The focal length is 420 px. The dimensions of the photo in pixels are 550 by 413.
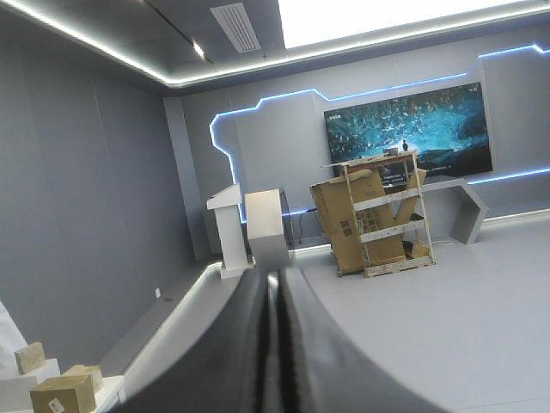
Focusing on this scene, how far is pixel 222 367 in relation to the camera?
0.234 feet

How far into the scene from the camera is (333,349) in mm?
77

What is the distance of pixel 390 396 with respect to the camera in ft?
0.211

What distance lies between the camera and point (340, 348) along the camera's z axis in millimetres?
77

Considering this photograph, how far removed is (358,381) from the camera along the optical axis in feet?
0.220

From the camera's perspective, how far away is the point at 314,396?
61 mm

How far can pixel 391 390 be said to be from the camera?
0.067m
